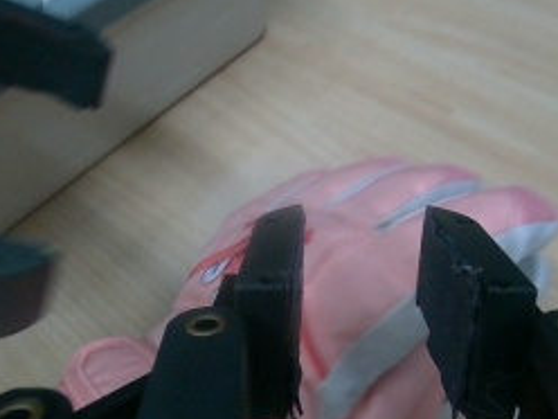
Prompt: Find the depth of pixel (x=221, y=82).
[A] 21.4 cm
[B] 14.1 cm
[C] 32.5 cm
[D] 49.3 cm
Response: [C]

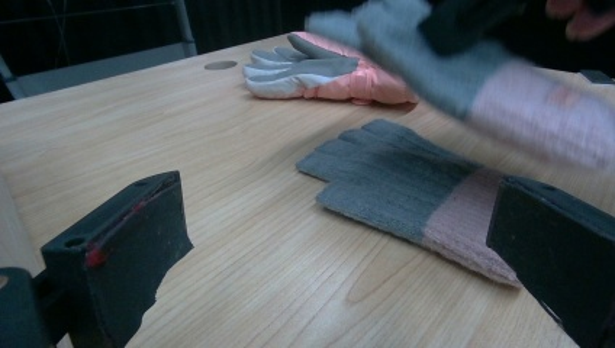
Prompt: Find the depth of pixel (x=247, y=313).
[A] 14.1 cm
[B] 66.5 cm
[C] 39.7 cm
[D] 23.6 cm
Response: [A]

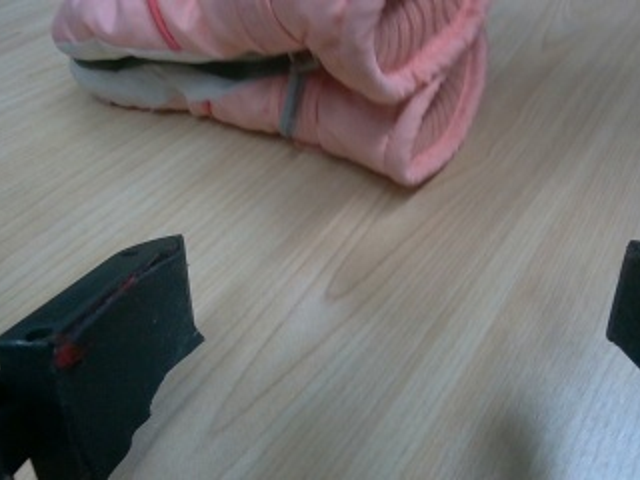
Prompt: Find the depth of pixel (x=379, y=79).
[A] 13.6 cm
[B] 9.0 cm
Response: [A]

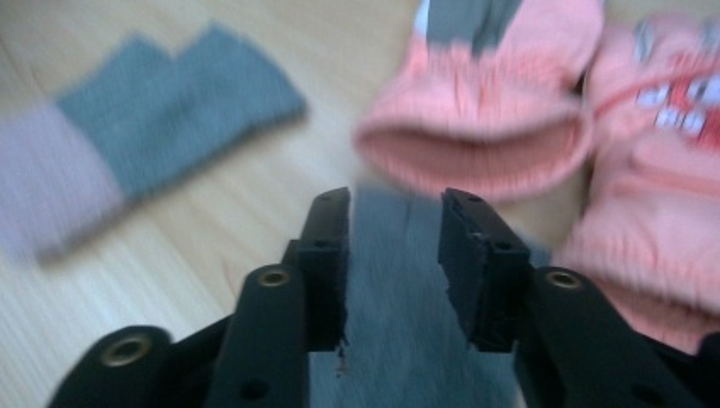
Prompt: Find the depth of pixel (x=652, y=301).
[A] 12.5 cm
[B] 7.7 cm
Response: [A]

